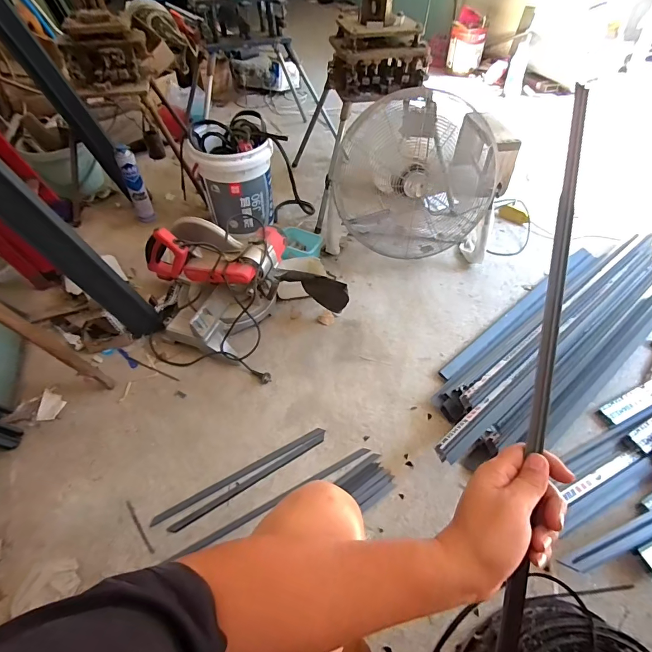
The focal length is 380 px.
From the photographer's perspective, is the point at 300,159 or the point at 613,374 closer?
the point at 613,374

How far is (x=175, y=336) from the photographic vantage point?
3.986 ft

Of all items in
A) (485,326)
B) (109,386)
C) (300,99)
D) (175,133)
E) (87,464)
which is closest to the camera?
(87,464)

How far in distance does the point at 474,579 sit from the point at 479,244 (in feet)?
4.179

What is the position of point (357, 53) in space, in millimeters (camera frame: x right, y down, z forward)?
(116, -1003, 1395)

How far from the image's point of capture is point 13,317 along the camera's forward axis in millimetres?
866

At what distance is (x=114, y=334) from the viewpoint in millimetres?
1214

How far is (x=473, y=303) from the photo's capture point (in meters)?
1.344

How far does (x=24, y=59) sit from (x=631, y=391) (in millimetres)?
2177

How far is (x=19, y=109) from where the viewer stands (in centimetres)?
179.1

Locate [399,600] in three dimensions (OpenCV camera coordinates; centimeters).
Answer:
(6.4, 23.7, 32.6)

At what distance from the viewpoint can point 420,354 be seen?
1.198 meters

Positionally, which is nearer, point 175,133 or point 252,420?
point 252,420

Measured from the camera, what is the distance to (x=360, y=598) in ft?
1.082

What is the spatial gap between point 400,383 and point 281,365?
36.7cm

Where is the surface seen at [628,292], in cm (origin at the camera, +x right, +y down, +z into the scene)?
(101.5, -11.1, 127.0)

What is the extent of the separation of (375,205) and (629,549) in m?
1.269

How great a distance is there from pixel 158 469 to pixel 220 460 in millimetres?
159

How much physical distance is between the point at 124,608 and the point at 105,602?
14mm

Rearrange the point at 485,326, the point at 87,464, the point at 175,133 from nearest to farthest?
the point at 87,464 → the point at 485,326 → the point at 175,133

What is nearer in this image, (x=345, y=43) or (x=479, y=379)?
(x=479, y=379)

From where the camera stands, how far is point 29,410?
1065mm

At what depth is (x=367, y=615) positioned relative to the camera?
326 mm
